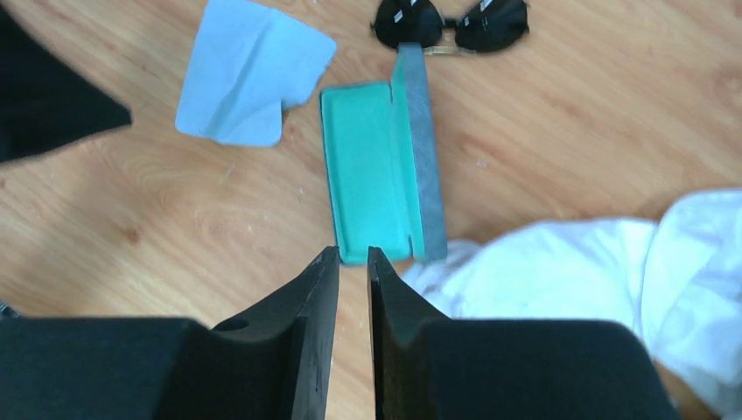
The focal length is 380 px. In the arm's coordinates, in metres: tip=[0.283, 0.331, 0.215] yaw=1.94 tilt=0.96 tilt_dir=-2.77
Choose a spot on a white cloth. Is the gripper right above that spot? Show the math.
White cloth: pixel (642, 273)
Going straight down, the gripper lands at: (361, 249)
Offset right in the image: about 0.243 m
Offset up in the image: about -0.019 m
Image right, in the arm's axes = (cos(yaw), sin(yaw)) = (cos(1.94), sin(1.94)) = (-0.361, 0.933)
Image up, in the arm's axes = (-sin(yaw), cos(yaw)) = (-0.933, -0.361)
Move = offset right * image right + offset up * image up = 0.243 * (-0.361, 0.933) + (-0.019) * (-0.933, -0.361) = (-0.070, 0.234) m
Target = tip + move = (0.283, 0.331) + (-0.070, 0.234) = (0.213, 0.565) m
Length of the move = sqrt((-0.070)^2 + 0.234^2) = 0.244 m
Lined up (within 0.02 m)? 0.244 >= 0.02, so no
